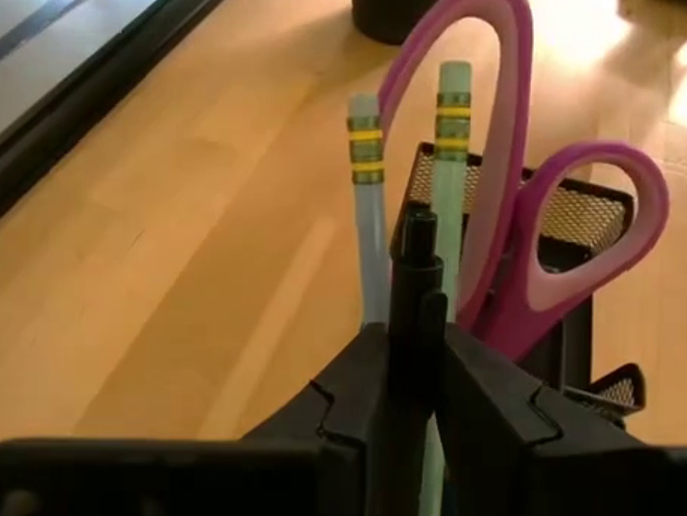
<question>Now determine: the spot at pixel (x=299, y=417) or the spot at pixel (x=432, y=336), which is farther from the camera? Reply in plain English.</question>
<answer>Measured from the camera, the farther of the spot at pixel (x=299, y=417) and the spot at pixel (x=432, y=336) is the spot at pixel (x=432, y=336).</answer>
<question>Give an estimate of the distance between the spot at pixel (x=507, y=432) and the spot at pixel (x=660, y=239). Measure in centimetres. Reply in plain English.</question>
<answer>The distance of the spot at pixel (x=507, y=432) from the spot at pixel (x=660, y=239) is about 26.7 centimetres.</answer>
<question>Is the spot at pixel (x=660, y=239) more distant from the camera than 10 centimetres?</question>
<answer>yes</answer>
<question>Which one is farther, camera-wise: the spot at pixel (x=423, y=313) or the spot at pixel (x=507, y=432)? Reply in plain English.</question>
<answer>In this photo, of the spot at pixel (x=423, y=313) and the spot at pixel (x=507, y=432), the more distant one is the spot at pixel (x=423, y=313).</answer>
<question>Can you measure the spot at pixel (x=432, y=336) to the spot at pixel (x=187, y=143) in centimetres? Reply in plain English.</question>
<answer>The spot at pixel (x=432, y=336) and the spot at pixel (x=187, y=143) are 23.9 centimetres apart.</answer>
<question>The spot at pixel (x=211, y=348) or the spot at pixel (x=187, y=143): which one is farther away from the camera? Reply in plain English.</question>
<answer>Of the spot at pixel (x=211, y=348) and the spot at pixel (x=187, y=143), the one with the larger depth is the spot at pixel (x=187, y=143).</answer>
